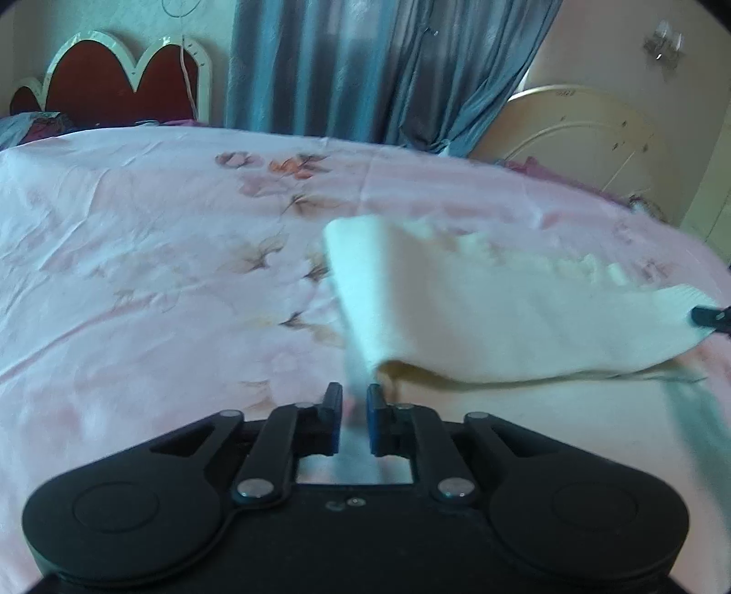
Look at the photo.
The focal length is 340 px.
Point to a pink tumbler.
pink tumbler not visible
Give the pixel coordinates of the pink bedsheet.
x=137, y=283
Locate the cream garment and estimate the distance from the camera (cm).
x=502, y=315, 21.1 cm
